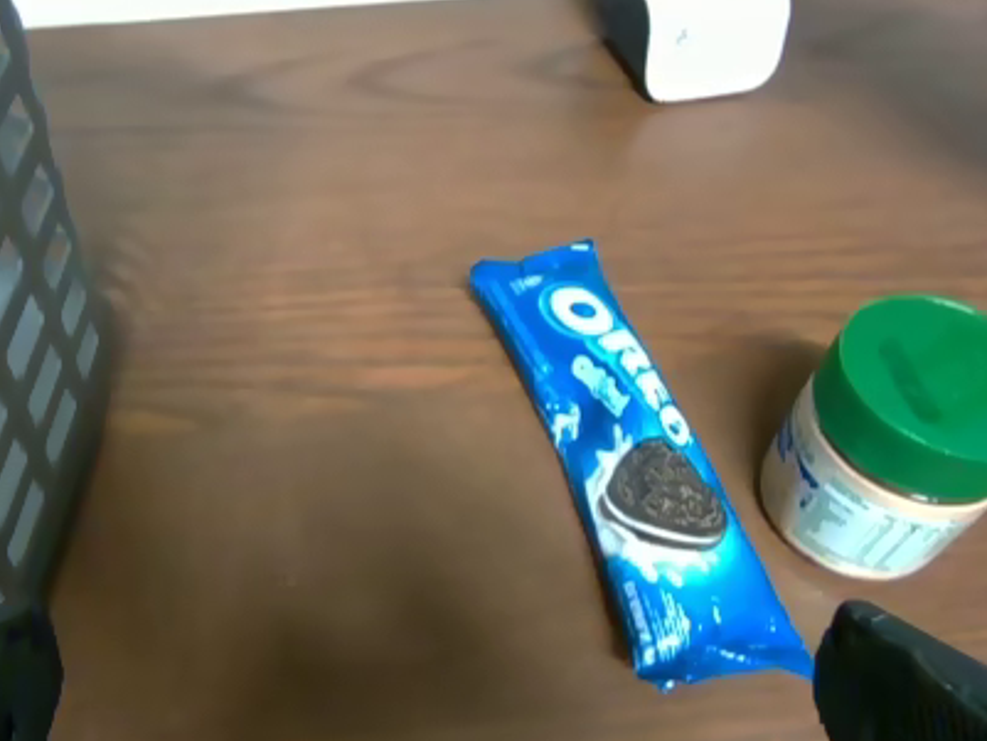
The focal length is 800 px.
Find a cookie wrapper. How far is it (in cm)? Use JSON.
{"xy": [702, 616], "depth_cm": 25.5}
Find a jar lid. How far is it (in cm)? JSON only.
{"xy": [936, 387], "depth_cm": 23.9}
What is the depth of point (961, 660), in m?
0.08
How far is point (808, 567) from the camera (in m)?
0.29
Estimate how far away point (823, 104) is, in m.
0.48
